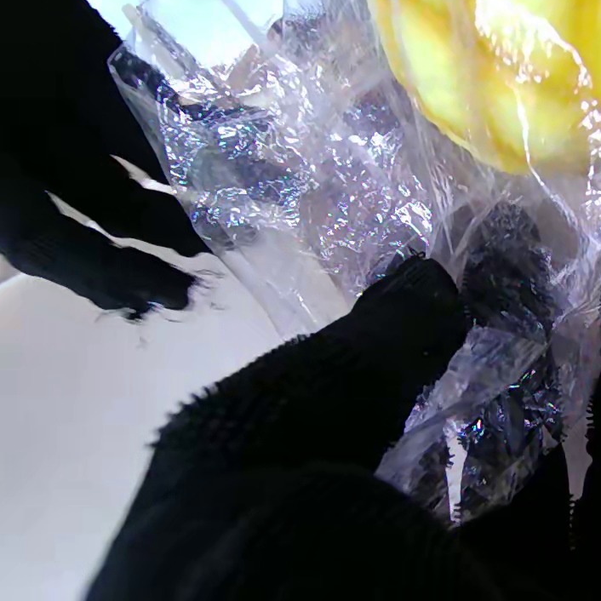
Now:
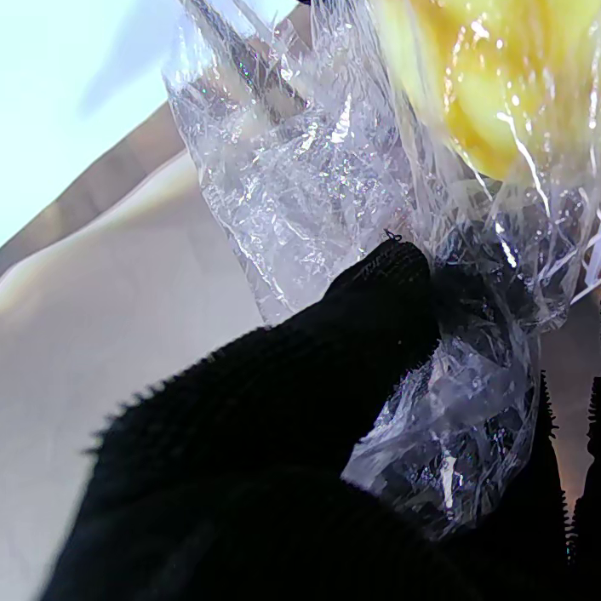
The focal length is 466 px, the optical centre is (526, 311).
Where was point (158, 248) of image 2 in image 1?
hidden
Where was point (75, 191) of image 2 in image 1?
hidden
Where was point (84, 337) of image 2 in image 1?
[23, 389]
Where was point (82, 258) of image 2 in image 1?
[22, 303]
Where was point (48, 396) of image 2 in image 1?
out of view
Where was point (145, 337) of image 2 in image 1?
[93, 385]
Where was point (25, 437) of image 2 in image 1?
out of view
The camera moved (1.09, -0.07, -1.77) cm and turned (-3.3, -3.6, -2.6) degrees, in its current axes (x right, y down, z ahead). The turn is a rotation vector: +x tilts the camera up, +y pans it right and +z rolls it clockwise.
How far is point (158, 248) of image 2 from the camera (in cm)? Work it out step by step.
Match in image 1: hidden, so can't triangulate
Estimated depth ≈ 80.9 cm
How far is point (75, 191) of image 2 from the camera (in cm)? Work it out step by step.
Match in image 1: hidden, so can't triangulate
Estimated depth ≈ 96.4 cm
